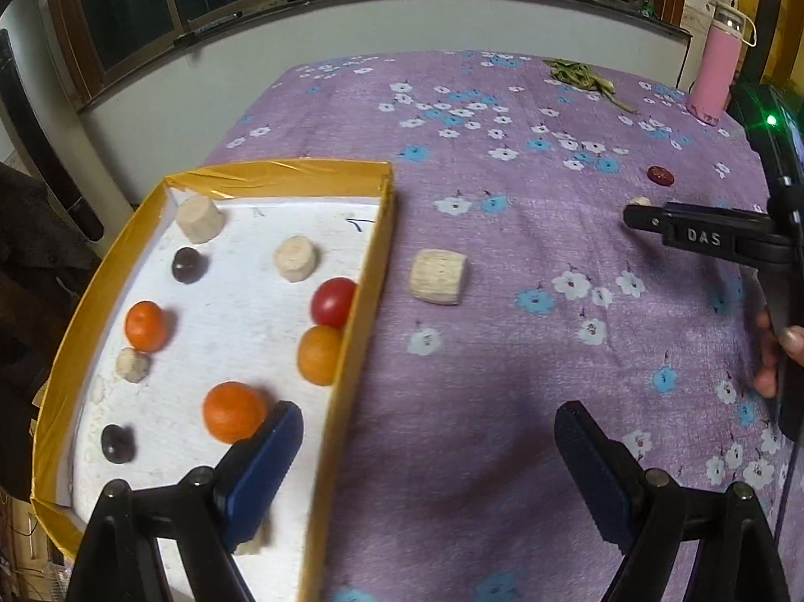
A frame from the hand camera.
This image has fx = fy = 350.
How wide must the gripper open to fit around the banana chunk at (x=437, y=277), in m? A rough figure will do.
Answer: around 0.03 meters
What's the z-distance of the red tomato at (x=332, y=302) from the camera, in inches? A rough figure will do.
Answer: around 7 inches
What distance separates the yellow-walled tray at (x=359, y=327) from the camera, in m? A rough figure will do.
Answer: around 0.17 meters
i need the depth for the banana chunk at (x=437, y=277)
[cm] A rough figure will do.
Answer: around 19 centimeters
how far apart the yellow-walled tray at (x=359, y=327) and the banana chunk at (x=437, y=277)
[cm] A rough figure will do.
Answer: around 5 centimeters
